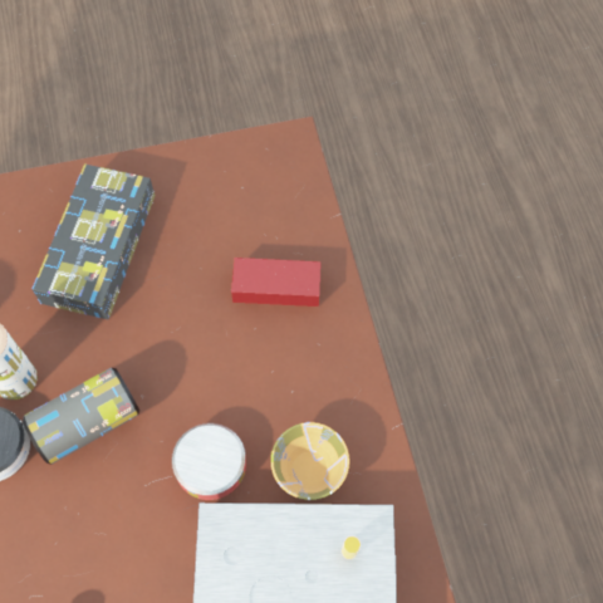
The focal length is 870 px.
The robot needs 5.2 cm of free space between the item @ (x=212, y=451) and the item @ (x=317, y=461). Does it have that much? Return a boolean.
false

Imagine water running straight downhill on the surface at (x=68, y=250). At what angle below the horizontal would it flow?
about 0 degrees

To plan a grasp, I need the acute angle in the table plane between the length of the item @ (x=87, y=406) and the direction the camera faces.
about 57 degrees

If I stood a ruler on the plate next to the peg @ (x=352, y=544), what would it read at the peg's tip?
about 4.3 cm

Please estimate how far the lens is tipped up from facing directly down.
about 25 degrees

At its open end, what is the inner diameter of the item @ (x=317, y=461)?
about 8.6 cm

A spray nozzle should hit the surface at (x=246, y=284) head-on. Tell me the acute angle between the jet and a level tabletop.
about 90 degrees

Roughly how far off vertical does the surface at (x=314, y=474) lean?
about 90 degrees

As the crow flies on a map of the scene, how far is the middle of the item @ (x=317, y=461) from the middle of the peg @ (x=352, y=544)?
about 11.2 cm

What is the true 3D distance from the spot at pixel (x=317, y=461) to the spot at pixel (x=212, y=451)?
about 12.6 cm

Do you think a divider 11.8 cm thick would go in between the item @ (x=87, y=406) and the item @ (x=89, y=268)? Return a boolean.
false

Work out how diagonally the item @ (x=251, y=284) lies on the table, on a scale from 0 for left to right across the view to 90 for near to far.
about 3 degrees

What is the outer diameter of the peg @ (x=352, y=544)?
about 1.7 cm

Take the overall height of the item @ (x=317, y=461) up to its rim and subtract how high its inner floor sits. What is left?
about 4.0 cm

